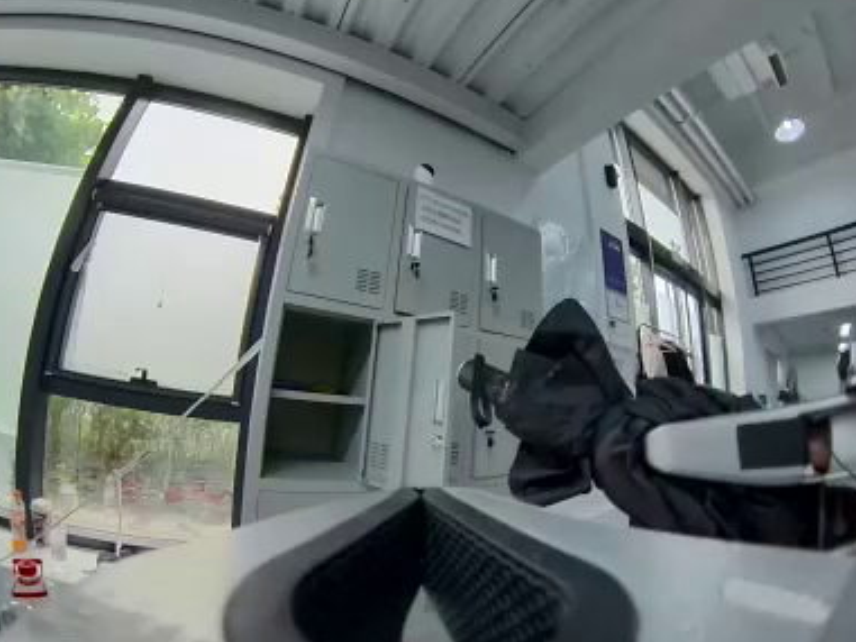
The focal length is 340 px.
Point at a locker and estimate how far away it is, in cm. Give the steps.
Pixel: (349, 205)
Endpoints: (304, 226), (391, 240)
Span in the image = sqrt((391 - 304)^2 + (240 - 226)^2) = 88 px
Real span: about 24.2 cm
Distance = focal length * real span / span in the image = 340 * 24.2 / 88 = 93.5 cm
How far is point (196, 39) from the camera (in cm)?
120.1
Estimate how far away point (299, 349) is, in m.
1.178
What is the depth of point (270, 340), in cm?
76.8
